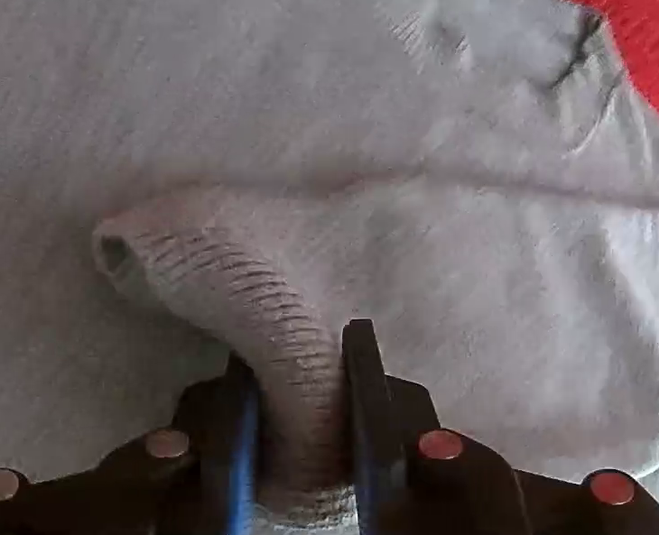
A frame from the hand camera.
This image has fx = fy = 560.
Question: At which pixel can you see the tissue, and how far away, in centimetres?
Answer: I don't see a tissue.

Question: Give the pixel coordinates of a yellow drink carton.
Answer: I can't find the yellow drink carton in this picture.

Question: What is the distance between the camera and the small grey sweater at (140,84)? Tell me briefly.
Answer: Maybe 12.7 centimetres.

